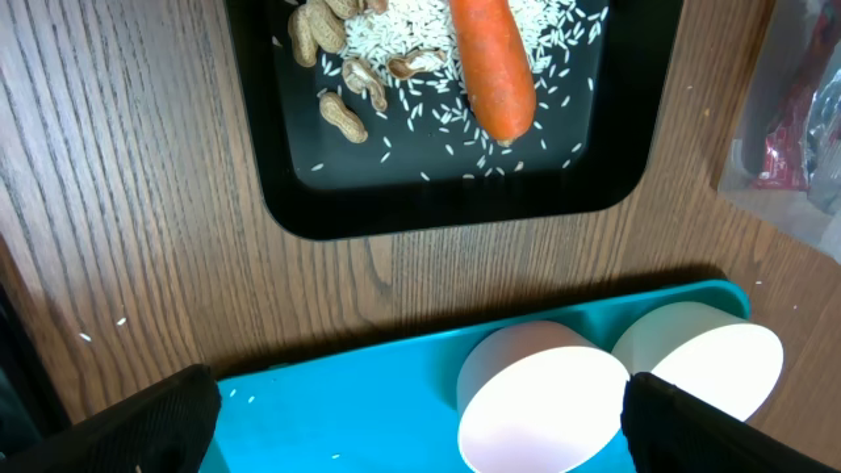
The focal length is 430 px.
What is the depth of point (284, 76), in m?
0.197
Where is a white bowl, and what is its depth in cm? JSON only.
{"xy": [711, 352], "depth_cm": 28.1}
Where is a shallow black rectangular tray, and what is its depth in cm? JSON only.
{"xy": [365, 197], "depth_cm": 22.9}
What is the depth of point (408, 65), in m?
0.203
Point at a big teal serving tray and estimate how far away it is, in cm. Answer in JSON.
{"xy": [348, 411], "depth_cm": 30.1}
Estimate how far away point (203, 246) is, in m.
0.230
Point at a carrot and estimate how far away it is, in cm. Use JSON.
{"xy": [494, 61], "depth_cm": 18.6}
